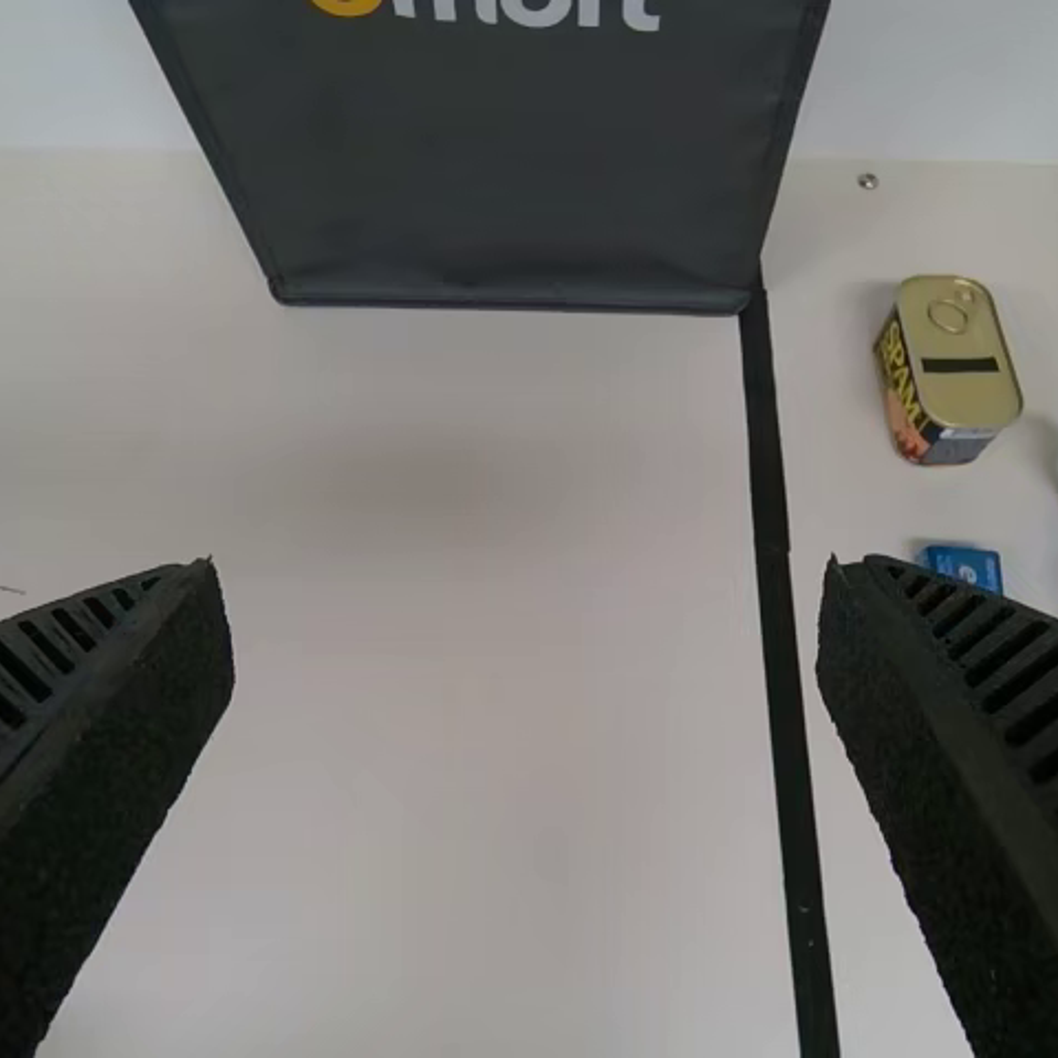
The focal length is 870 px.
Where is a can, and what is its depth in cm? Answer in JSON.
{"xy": [944, 353], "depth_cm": 47.1}
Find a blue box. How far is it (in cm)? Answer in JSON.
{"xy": [973, 563], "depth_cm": 45.6}
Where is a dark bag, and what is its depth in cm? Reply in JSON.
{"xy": [415, 153], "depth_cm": 44.0}
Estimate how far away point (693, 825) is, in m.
0.41
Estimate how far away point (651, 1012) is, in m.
0.38
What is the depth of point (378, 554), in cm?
46.9
